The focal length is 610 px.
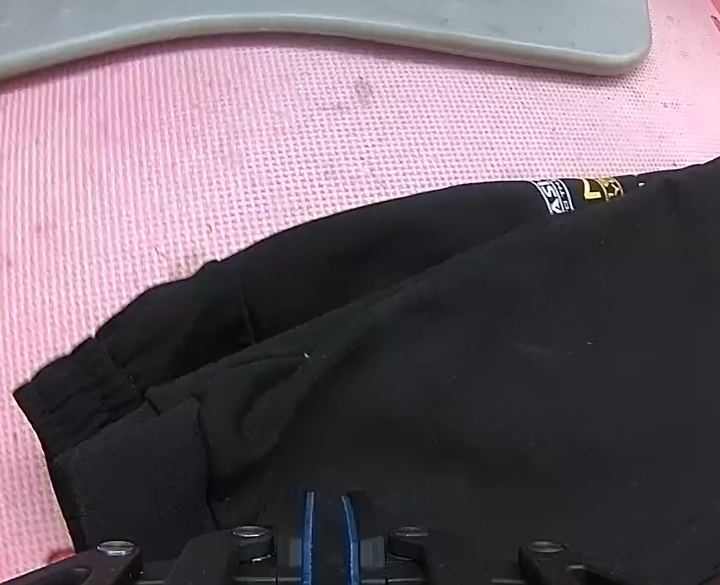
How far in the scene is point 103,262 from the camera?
11.36 inches

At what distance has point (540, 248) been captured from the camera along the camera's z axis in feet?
0.888

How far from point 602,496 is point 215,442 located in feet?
0.549

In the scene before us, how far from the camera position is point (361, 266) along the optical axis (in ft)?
0.832

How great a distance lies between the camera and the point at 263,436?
0.194 metres

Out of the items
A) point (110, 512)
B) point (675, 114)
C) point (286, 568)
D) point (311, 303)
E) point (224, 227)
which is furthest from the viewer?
point (675, 114)

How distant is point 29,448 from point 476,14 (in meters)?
0.379

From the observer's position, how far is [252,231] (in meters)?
0.313

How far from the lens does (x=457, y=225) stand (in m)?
0.274

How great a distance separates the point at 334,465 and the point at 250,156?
188 mm

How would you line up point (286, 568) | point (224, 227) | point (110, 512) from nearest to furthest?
point (286, 568) → point (110, 512) → point (224, 227)

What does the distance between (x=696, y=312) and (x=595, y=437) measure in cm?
11.3

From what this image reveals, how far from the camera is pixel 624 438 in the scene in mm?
258

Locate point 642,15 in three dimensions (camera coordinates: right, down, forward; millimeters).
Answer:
(237, -240, 444)

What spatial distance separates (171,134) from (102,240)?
7.3 cm

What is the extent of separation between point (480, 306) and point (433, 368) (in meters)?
0.036

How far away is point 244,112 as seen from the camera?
1.114 ft

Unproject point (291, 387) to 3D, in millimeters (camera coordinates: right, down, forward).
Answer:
(-23, 31, 201)

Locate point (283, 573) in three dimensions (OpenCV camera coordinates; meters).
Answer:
(-0.013, 0.048, 0.097)

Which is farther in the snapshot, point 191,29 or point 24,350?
point 191,29

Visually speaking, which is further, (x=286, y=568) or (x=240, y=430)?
(x=240, y=430)

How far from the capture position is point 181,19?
33.9cm

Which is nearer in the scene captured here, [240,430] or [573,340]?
[240,430]
